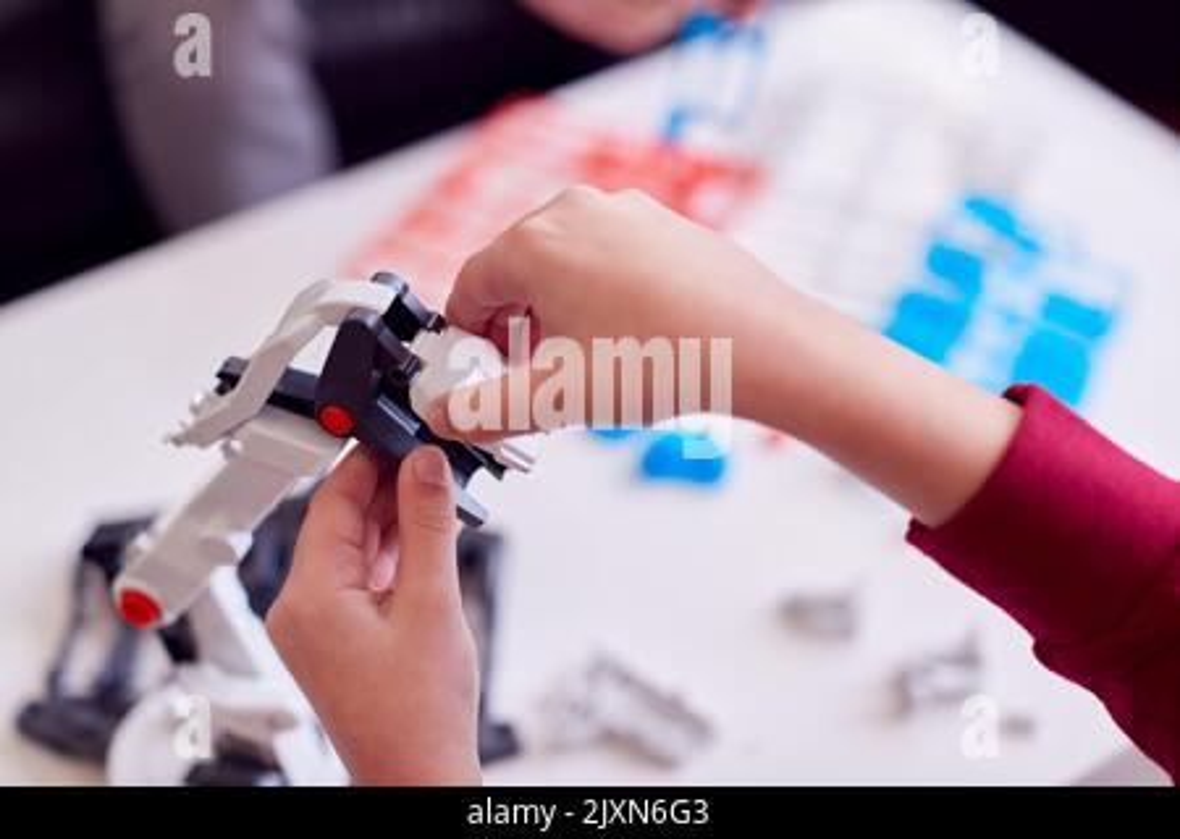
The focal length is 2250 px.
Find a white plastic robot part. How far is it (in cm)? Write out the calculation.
Location: (221, 515)
Endpoints: (124, 617), (310, 423)
Span in pixels = sqrt((310 - 124)**2 + (617 - 423)**2) = 269 px
True span ~ 9.0 cm
Distance = focal length * true span / span in pixels = 2250 * 9.0 / 269 = 75.3 cm
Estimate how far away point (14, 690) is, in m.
0.865
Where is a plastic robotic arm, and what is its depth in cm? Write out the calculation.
Location: (310, 428)
Endpoints: (116, 580), (441, 323)
Span in pixels = sqrt((441 - 116)**2 + (580 - 323)**2) = 414 px
True span ~ 13.2 cm
Distance = focal length * true span / span in pixels = 2250 * 13.2 / 414 = 71.7 cm
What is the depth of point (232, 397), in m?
0.720
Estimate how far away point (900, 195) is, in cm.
109.5
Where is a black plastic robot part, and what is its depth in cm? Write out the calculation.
Location: (376, 391)
Endpoints: (229, 360), (499, 478)
Span in pixels = sqrt((499 - 229)**2 + (478 - 360)**2) = 295 px
True span ~ 9.2 cm
Distance = focal length * true span / span in pixels = 2250 * 9.2 / 295 = 70.2 cm
